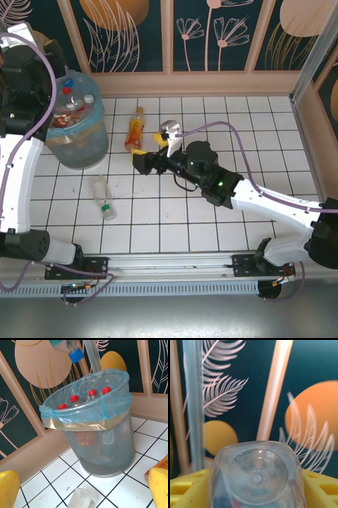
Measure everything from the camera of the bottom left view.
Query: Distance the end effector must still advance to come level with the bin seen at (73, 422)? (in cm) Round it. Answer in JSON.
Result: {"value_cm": 22}
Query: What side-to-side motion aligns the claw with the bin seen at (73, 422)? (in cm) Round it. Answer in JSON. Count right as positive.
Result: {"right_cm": -2}
